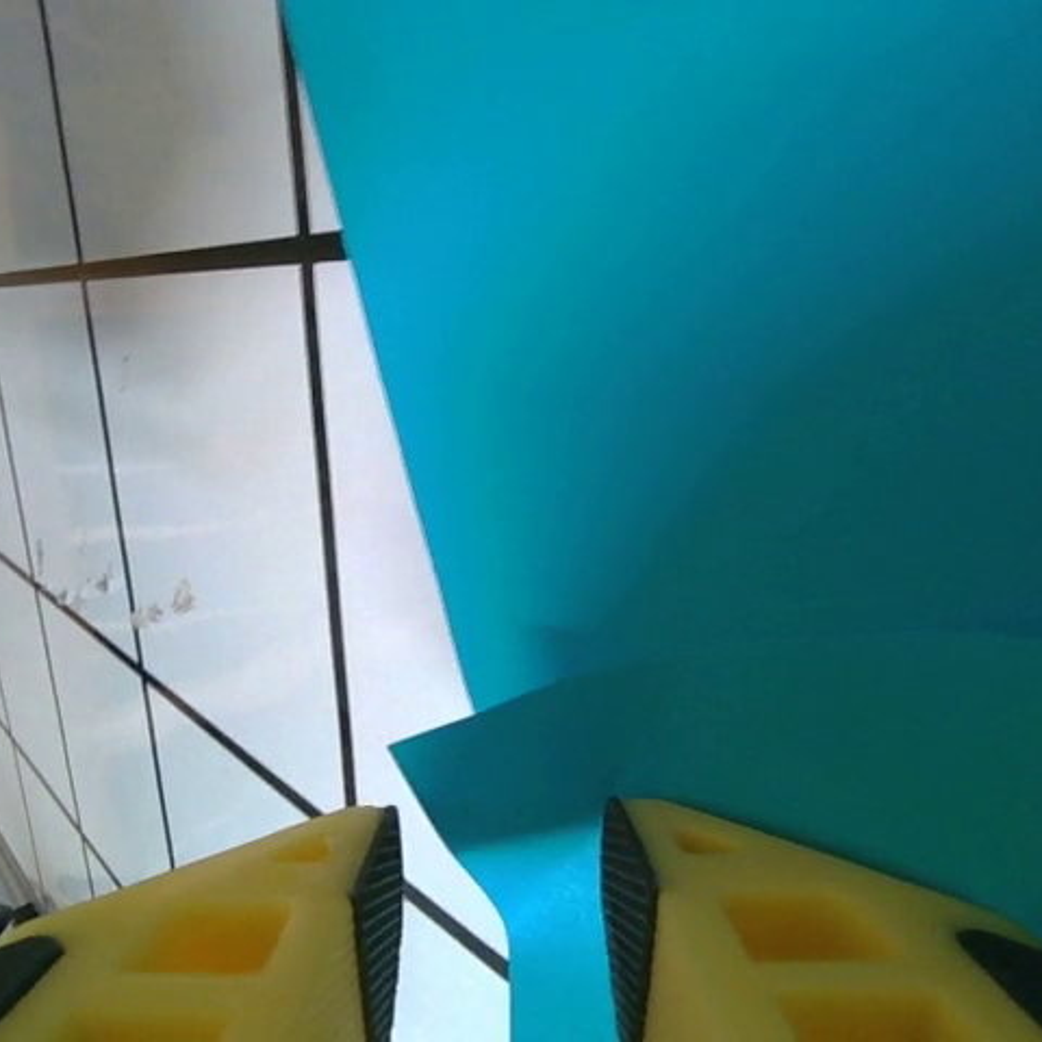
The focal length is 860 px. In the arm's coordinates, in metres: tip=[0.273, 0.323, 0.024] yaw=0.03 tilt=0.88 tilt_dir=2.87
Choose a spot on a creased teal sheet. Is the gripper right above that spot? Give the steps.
Creased teal sheet: at (999, 771)
Spot straight below the gripper: (553, 820)
Gap right in the picture ≈ 0.043 m
Gap up in the picture ≈ 0.022 m
Picture right, in the arm's axes = (cos(yaw), sin(yaw)) = (cos(0.03), sin(0.03)) = (1.000, 0.030)
Picture up, in the arm's axes = (-sin(yaw), cos(yaw)) = (-0.030, 1.000)
Move = gap right × picture right + gap up × picture up = 0.043 × (1.000, 0.030) + 0.022 × (-0.030, 1.000) = (0.042, 0.023) m
Goal = tip + move = (0.273, 0.323) + (0.042, 0.023) = (0.315, 0.346) m
Distance to move = √(0.042² + 0.023²) = 0.048 m
Lined up (within 0.02 m)? 0.048 ≥ 0.02, so no
